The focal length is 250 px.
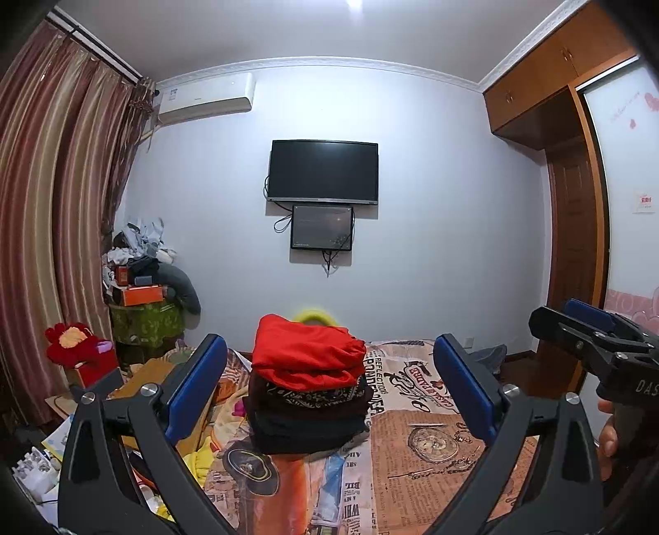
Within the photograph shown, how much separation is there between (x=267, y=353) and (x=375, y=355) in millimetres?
589

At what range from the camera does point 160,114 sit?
1382 millimetres

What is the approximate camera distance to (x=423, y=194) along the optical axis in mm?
1634

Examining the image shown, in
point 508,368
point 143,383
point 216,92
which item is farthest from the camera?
point 508,368

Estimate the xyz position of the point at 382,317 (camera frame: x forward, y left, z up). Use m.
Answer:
(1.696, -0.368, -0.357)

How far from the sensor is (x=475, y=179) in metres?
1.640

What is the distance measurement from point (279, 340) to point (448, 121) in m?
2.000

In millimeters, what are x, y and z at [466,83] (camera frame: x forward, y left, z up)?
(1548, -1209, 1610)

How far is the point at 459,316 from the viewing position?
5.649 ft

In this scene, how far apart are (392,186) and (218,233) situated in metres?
1.224

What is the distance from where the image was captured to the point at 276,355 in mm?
420

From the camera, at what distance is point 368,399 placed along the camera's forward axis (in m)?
0.480

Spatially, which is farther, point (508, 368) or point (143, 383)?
point (508, 368)

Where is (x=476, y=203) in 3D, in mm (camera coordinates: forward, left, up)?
(1655, -1124, 473)

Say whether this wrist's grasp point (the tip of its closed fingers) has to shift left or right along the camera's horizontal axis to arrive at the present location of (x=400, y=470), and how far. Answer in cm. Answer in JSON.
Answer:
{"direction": "right", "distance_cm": 14.5}

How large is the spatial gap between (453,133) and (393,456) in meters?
2.042

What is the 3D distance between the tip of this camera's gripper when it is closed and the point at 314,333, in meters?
0.400

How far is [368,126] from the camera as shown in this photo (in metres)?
1.576

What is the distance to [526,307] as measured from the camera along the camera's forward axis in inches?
69.19

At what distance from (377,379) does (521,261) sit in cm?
179.7

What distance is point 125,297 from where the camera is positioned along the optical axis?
1.078 m

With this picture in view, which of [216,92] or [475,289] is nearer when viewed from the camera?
[216,92]

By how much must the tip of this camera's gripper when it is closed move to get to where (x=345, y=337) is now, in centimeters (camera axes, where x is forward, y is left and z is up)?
(38.9, -3.5, -11.6)

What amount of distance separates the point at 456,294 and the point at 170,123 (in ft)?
8.623

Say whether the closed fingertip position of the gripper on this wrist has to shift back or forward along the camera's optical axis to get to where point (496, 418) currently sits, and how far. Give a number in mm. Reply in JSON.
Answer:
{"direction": "back", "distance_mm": 64}

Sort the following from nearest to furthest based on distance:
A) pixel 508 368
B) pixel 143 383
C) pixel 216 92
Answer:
pixel 143 383 → pixel 216 92 → pixel 508 368

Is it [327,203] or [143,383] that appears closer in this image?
[143,383]
